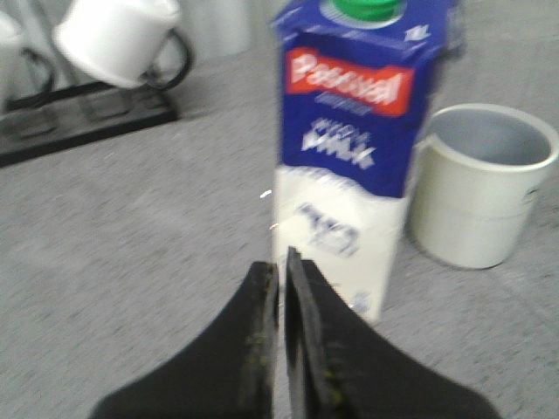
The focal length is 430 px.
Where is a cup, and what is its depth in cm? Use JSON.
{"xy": [482, 195], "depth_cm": 26.9}
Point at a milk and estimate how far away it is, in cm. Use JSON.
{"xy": [354, 148], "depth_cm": 20.6}
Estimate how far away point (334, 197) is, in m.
0.227
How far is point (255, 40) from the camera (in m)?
0.711
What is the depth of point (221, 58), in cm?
65.3
